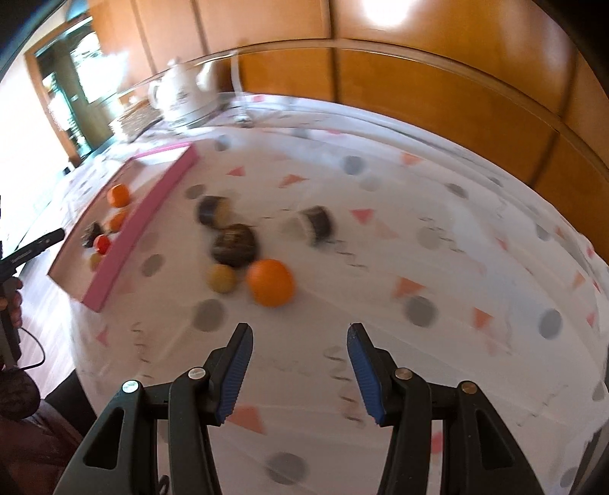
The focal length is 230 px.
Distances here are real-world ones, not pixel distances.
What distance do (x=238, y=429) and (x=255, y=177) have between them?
0.289 m

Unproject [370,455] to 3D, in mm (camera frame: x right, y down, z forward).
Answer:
(53, 141, 126)

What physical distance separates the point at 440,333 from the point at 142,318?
284 mm

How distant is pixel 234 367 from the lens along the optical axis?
8.3cm

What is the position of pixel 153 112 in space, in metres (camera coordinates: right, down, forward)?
(-0.479, -0.504, 0.535)

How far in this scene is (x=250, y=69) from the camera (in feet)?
1.280

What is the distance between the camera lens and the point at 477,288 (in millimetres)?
187

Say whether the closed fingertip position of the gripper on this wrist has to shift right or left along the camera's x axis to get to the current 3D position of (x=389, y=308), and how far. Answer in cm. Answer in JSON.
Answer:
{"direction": "right", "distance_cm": 7.7}

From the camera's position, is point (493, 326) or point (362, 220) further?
point (362, 220)

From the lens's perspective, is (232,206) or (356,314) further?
(232,206)

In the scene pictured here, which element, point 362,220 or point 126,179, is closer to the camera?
point 362,220

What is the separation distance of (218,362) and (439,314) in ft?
0.608

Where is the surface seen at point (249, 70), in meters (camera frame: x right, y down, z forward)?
(-0.117, -0.452, 0.393)

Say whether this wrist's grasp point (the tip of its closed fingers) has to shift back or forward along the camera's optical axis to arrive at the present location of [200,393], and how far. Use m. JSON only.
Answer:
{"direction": "back", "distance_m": 0.062}

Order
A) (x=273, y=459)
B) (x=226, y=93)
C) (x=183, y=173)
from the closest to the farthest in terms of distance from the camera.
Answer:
(x=273, y=459)
(x=183, y=173)
(x=226, y=93)

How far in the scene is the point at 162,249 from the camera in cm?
24.3

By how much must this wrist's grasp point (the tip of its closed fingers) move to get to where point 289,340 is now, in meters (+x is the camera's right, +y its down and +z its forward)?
(-0.009, 0.024, 0.053)

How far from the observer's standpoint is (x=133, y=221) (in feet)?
0.793

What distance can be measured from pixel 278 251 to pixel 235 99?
0.471 m

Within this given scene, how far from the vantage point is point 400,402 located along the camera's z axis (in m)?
0.063

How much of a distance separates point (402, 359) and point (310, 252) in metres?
0.130

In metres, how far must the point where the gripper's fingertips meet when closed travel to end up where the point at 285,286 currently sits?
0.056

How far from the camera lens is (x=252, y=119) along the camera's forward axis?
0.390m

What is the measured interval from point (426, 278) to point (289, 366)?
14.8 cm

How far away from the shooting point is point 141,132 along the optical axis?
538 millimetres

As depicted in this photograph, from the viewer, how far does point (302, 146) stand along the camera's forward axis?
307 mm

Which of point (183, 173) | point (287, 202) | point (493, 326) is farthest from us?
point (183, 173)
